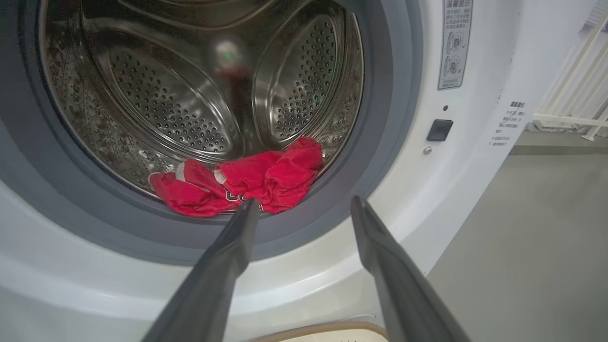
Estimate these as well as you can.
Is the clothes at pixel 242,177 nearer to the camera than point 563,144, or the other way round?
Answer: clothes at pixel 242,177
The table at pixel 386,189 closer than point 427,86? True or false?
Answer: not in frame
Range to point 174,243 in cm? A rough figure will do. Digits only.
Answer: 24
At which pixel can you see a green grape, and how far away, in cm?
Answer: not in frame
